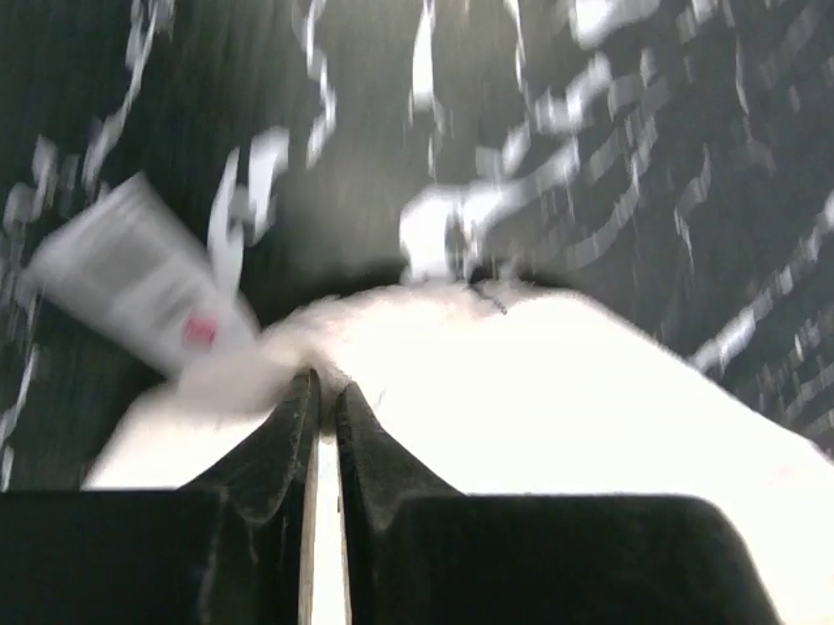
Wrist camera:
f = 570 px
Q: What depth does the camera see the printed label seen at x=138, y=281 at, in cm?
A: Approximately 13.3 centimeters.
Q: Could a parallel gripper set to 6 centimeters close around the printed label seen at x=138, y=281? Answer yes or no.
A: Yes.
